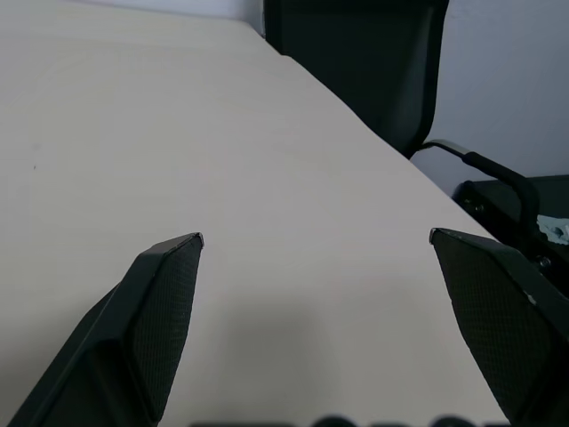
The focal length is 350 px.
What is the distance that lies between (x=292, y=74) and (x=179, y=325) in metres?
0.459

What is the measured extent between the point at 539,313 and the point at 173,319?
0.073m

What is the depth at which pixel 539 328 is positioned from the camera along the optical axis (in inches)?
2.45

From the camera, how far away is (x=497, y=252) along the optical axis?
0.076 meters

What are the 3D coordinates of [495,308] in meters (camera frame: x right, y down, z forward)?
(0.046, 0.020, 0.074)

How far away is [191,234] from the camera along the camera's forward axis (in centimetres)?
10.0

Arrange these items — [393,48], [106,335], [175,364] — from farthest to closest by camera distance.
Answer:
[393,48] → [175,364] → [106,335]

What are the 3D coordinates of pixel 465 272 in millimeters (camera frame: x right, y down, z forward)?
(46, 15, 86)

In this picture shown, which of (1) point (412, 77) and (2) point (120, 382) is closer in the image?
(2) point (120, 382)

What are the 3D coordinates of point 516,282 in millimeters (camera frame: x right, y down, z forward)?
(46, 14, 68)

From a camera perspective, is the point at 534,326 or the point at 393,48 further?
the point at 393,48

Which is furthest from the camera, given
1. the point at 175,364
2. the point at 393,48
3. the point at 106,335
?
the point at 393,48

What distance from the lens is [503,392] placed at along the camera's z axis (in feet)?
0.234

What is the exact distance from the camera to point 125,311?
63mm

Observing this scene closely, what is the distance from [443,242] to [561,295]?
1.32 inches

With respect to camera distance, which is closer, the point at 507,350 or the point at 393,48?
the point at 507,350

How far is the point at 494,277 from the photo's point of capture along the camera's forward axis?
7.4cm

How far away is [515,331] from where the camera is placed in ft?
0.223

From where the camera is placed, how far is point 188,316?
9.3 cm

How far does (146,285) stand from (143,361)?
1.4 centimetres

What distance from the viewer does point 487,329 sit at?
77 mm

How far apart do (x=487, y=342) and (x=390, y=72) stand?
2.780ft
